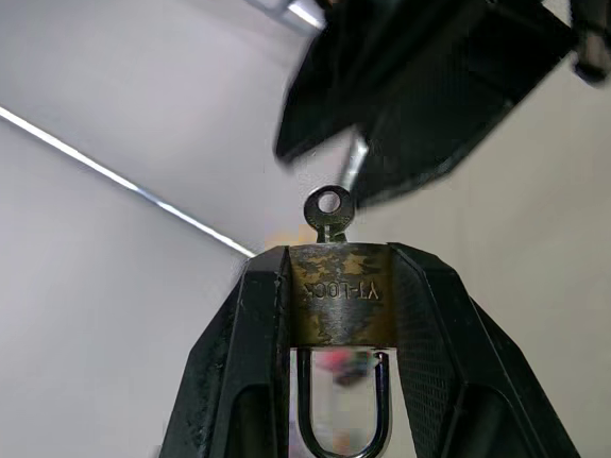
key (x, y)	[328, 210]
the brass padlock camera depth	3.7 inches
